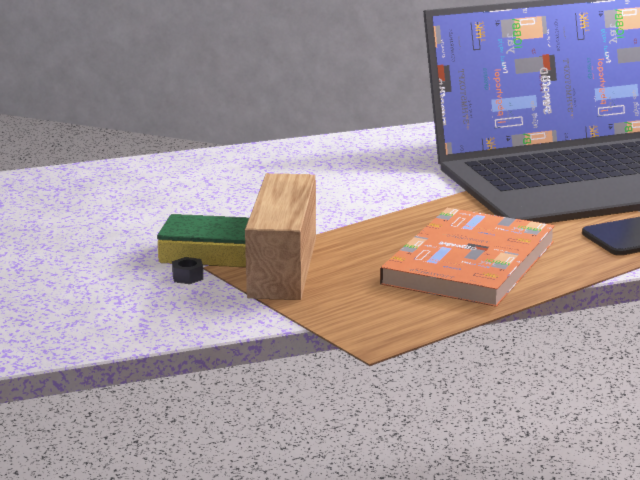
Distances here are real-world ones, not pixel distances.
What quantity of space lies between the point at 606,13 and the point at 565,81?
10.8 cm

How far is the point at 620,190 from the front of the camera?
70.28 inches

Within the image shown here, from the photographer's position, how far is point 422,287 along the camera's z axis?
154.2 centimetres

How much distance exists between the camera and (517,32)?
1.907 m

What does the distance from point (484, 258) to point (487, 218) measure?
117mm

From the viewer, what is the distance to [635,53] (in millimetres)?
1959

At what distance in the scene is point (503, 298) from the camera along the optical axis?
5.005ft

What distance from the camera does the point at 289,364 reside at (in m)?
3.102

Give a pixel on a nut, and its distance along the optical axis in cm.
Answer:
(187, 270), 156.5 cm

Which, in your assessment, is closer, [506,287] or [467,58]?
[506,287]

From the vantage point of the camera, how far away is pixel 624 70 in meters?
1.956

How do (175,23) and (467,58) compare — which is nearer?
(467,58)

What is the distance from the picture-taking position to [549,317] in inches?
130.16

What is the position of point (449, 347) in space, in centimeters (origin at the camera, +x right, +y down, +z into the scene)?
(28.0, 23.3, 317.1)

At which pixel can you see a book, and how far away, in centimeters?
(468, 256), 157.8 centimeters

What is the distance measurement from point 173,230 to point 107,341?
209 mm

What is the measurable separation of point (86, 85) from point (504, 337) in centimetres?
189.6

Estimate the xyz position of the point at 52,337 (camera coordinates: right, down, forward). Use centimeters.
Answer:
(-26.6, 9.7, 145.4)

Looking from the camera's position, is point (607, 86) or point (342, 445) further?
point (342, 445)
